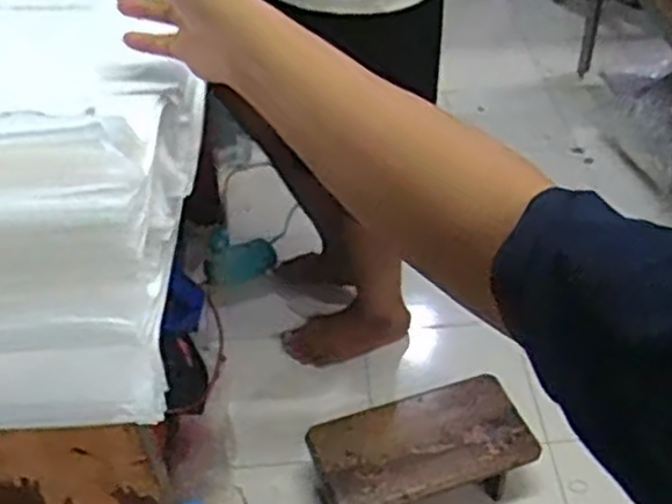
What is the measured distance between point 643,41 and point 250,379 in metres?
1.466

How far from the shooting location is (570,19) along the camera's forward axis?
255.1cm

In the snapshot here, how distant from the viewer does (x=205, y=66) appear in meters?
0.514

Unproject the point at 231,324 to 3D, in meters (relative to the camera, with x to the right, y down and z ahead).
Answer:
(-0.197, 0.143, 1.518)

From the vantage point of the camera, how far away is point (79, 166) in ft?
1.360

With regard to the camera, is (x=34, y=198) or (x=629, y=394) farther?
(x=34, y=198)

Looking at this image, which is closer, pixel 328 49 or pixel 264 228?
pixel 328 49

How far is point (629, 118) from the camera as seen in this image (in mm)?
1727

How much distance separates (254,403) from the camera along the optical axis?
1.434 m

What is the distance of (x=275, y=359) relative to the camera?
1.431m

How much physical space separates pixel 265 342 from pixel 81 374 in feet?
3.302

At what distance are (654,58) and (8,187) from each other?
2.031 metres

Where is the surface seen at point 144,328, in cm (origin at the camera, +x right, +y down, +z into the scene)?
(-10.4, 4.3, 44.0)

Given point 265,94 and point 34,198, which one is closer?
point 34,198

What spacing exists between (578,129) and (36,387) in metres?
1.641

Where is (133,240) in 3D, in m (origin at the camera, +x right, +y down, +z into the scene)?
(-0.105, -0.004, 0.428)

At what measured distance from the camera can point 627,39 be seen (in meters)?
2.186

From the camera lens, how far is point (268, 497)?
3.819 feet

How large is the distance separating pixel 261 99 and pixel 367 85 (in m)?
0.069

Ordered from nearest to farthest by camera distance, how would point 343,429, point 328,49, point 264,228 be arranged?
1. point 328,49
2. point 343,429
3. point 264,228

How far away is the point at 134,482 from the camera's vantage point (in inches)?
34.28

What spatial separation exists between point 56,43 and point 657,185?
1416 millimetres

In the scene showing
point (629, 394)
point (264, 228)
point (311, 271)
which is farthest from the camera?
point (264, 228)
